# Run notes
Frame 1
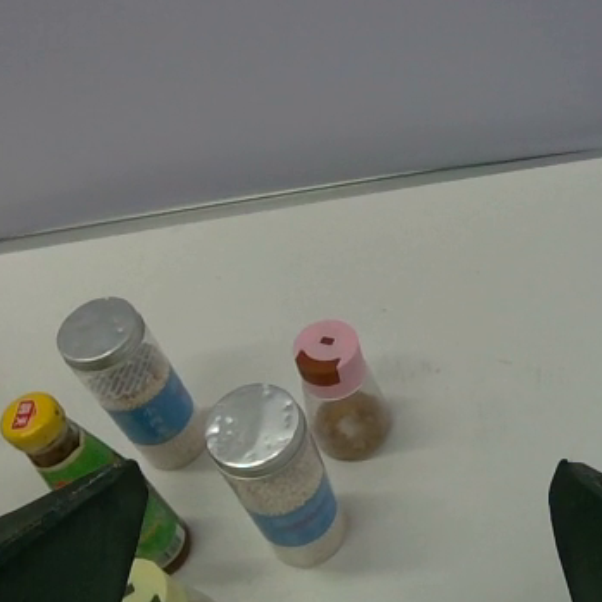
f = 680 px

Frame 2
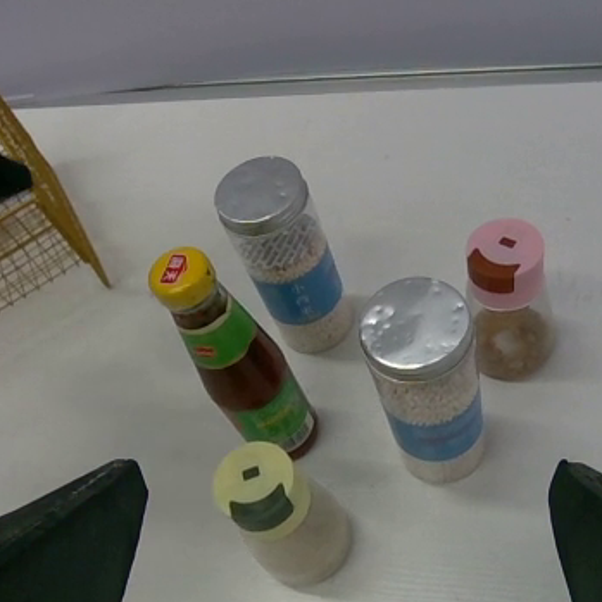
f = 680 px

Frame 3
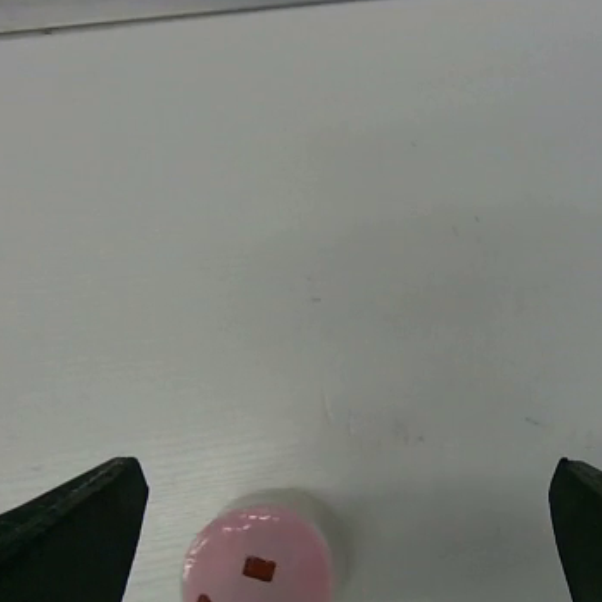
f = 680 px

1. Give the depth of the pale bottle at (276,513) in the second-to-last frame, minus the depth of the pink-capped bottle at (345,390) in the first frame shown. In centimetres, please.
-11.0
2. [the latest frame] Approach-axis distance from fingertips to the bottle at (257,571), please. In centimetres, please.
1.1
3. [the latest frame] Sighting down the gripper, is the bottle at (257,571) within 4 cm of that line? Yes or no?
no
